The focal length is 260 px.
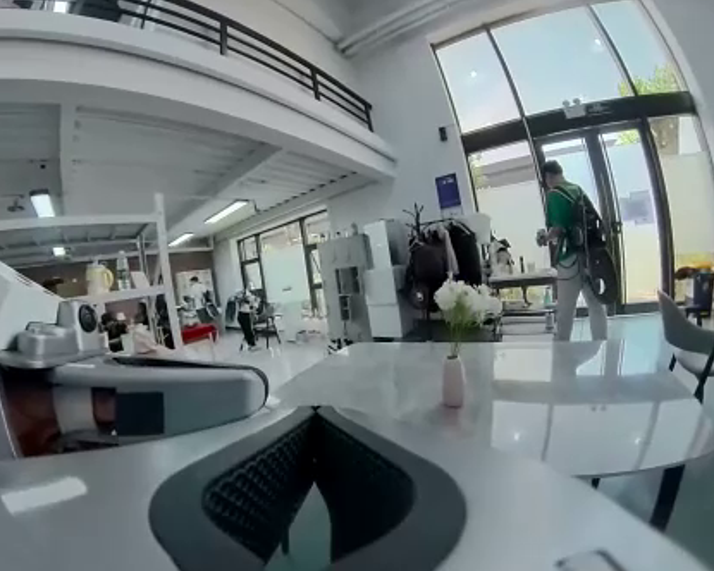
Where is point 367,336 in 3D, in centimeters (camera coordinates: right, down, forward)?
(15.9, 75.0, 382.3)

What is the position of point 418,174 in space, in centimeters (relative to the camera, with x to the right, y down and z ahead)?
(92.9, -161.3, 363.8)

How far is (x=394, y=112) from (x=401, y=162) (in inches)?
33.38

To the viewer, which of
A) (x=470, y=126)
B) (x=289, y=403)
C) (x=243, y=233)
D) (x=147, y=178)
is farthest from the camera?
(x=243, y=233)

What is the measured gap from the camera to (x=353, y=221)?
14.154 feet

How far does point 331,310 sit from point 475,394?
3552mm

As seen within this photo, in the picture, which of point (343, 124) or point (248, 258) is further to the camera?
point (248, 258)

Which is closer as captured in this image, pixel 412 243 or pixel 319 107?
pixel 319 107

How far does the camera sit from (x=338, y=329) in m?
4.089

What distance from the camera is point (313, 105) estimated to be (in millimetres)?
2277

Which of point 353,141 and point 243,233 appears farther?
point 243,233

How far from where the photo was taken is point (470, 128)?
131.49 inches

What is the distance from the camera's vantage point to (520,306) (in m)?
2.620

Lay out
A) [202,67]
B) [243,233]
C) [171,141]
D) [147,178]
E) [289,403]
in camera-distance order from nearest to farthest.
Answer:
[289,403]
[202,67]
[171,141]
[147,178]
[243,233]

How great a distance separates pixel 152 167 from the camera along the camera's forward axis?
7.544ft

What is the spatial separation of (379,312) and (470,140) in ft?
9.197

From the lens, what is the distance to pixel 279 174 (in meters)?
3.514

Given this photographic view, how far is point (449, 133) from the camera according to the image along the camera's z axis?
3.319 metres

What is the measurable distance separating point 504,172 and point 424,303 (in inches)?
86.65

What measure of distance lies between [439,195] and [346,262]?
165.0 cm

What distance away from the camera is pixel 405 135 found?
364.2cm

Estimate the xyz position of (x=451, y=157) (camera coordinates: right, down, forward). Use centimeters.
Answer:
(135.0, -177.0, 337.2)

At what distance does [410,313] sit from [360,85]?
390.1cm
